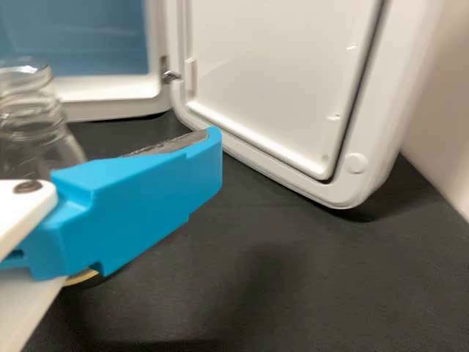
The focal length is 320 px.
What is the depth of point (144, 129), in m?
0.390
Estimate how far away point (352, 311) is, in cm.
21.0
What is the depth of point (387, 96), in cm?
20.7
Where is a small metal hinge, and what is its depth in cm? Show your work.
Pixel: (168, 76)
Edge pixels: (163, 56), (172, 80)
Size in pixels = √((172 - 163)² + (80 - 56)²) = 26 px
True size ≈ 3.2 cm
Depth = focal length × true size / size in pixels = 320 × 3.2 / 26 = 39.4 cm
